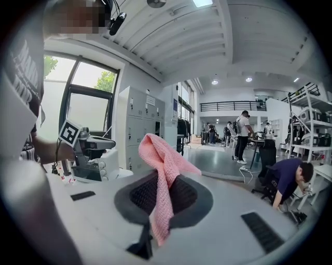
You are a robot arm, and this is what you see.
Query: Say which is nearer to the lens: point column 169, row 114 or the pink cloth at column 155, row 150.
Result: The pink cloth at column 155, row 150 sits closer.
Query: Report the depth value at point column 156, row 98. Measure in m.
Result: Estimated at 1.485 m.
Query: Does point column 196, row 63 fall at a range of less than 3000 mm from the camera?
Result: Yes.
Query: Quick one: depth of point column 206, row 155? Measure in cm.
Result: 270.1 cm.
